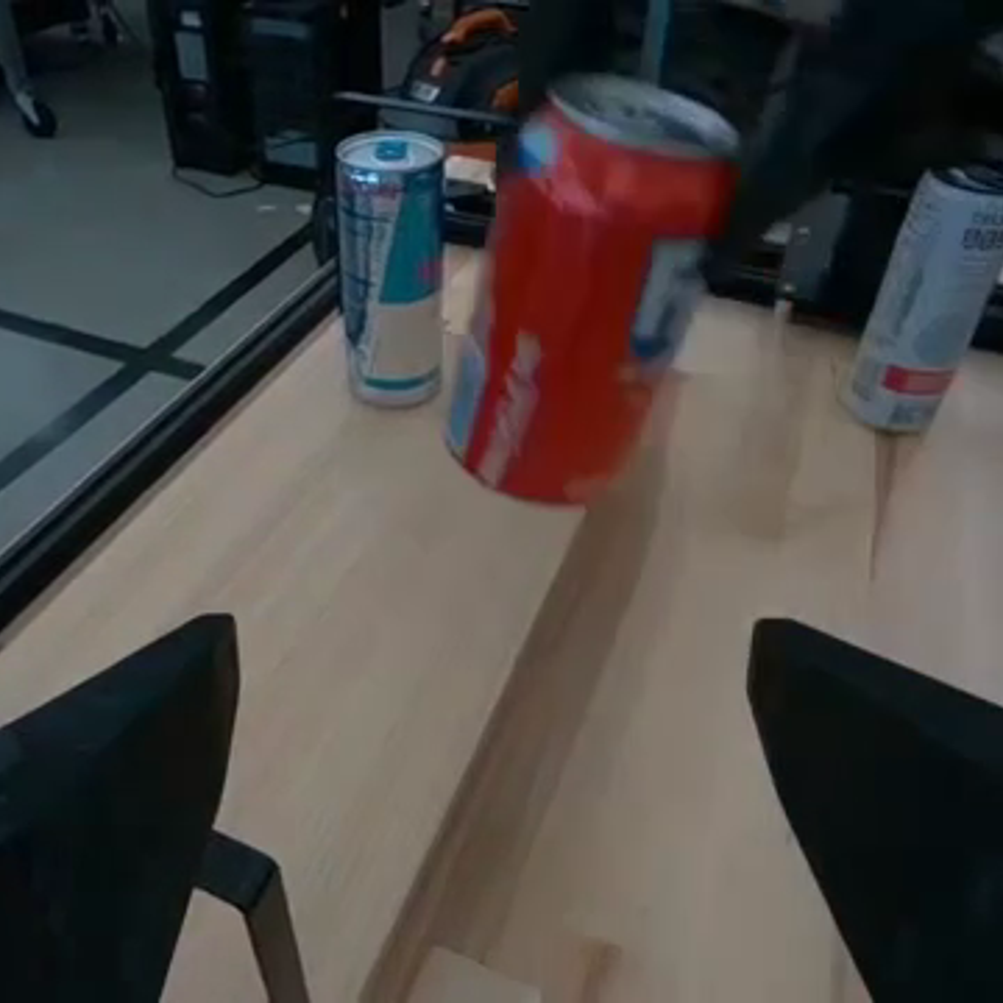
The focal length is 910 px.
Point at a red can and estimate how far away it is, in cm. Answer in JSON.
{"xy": [617, 185], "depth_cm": 23.1}
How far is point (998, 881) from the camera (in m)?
0.070
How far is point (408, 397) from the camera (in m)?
0.501
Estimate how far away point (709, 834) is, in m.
0.364
